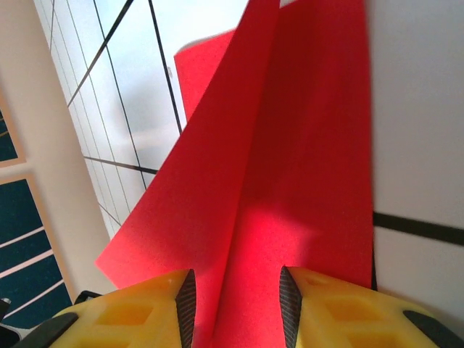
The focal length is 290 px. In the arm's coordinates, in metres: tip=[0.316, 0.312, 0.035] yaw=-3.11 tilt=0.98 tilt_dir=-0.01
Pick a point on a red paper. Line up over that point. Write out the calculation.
Red paper: pixel (259, 188)
Going straight down, the gripper lands at: (275, 262)
Offset right in the image ≈ -0.010 m
Offset up in the image ≈ 0.025 m
Image right, in the arm's axes = (cos(yaw), sin(yaw)) = (cos(-3.11), sin(-3.11)) = (-1.000, -0.032)
Image up, in the arm's axes = (-sin(yaw), cos(yaw)) = (0.032, -1.000)
Move = offset right * image right + offset up * image up = -0.010 * (-1.000, -0.032) + 0.025 * (0.032, -1.000) = (0.011, -0.025) m
New position = tip + move = (0.316, 0.312) + (0.011, -0.025) = (0.327, 0.287) m
Distance to move = sqrt(0.011^2 + (-0.025)^2) = 0.027 m
Lined up to begin with (within 0.02 m)? 0.027 >= 0.02, so no
